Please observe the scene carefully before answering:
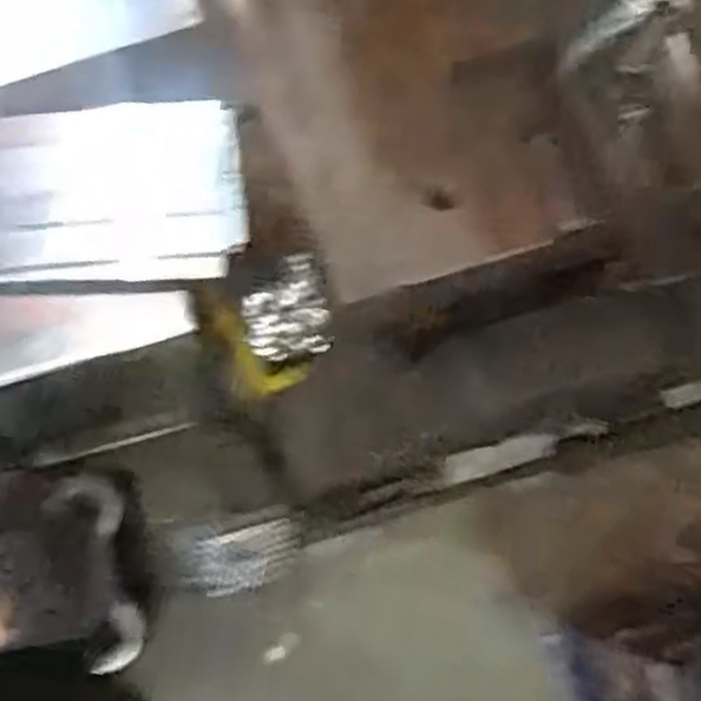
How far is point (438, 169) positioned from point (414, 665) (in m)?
0.748

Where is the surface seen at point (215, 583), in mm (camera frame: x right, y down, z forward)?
(-118, 198, 818)

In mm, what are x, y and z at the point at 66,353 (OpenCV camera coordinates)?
(-161, 2, 517)

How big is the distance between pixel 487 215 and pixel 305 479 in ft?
1.934

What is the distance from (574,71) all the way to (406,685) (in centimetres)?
79.9

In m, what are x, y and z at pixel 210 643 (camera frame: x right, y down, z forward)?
(-0.147, 0.299, 0.989)

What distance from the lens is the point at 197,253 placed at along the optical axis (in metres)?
0.502

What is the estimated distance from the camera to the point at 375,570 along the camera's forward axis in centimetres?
101.8

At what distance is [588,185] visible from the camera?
0.355m

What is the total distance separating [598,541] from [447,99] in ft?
2.452

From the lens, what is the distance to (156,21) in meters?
0.580

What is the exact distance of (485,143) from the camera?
0.374 metres

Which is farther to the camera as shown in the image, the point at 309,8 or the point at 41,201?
the point at 41,201

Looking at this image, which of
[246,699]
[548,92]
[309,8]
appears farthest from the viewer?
[246,699]

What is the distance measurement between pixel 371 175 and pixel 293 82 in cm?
6.2

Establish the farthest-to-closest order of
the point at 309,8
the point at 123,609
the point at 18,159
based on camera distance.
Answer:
the point at 123,609
the point at 18,159
the point at 309,8

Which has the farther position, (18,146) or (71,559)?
(71,559)

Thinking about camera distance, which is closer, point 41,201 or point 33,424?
point 41,201

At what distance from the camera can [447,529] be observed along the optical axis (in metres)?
1.041

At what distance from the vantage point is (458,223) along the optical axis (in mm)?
375

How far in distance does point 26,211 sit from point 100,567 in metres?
0.504

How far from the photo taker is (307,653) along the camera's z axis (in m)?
1.014

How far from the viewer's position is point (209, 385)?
3.057ft
